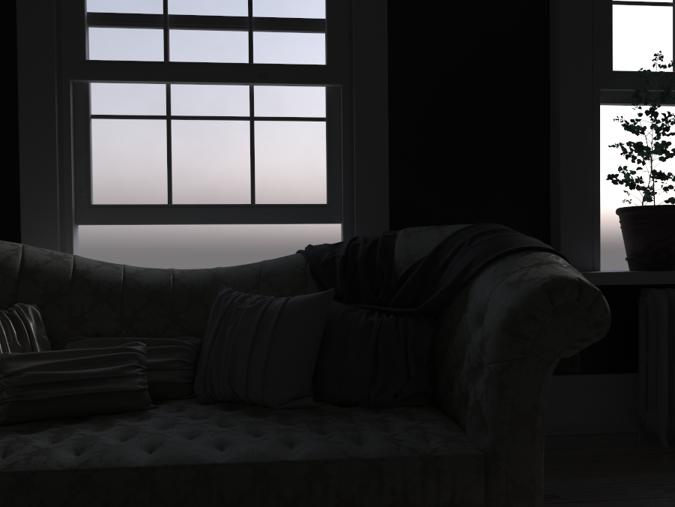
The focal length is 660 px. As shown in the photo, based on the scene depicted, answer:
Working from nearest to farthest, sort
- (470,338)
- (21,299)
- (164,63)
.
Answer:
(470,338)
(21,299)
(164,63)

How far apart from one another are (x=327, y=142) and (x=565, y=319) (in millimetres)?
1900

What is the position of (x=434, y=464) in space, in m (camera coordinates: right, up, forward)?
(0.29, -0.62, 1.94)

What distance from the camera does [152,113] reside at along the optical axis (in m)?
3.46

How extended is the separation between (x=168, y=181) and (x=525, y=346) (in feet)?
7.14

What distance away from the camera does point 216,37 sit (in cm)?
344

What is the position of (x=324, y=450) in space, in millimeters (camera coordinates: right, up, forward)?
(-40, -583, 1956)

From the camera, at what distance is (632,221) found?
3510 millimetres

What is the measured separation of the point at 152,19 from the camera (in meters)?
3.41

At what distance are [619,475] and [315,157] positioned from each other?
214cm

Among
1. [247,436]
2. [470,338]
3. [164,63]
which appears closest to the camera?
[247,436]

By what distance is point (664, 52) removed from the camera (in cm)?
368

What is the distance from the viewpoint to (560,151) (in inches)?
140

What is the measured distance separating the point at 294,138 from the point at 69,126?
1.13 meters

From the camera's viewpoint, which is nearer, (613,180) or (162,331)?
(162,331)

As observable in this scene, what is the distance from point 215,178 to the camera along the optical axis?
349 centimetres

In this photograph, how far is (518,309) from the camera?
1973 mm

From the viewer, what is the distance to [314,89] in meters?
3.55

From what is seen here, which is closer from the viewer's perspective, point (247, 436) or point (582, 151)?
point (247, 436)

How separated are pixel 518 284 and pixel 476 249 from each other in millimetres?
409

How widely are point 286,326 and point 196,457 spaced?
0.69 meters

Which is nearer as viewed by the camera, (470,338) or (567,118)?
(470,338)

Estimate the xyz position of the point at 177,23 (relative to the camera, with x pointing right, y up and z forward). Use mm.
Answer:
(-814, 1171, 3424)
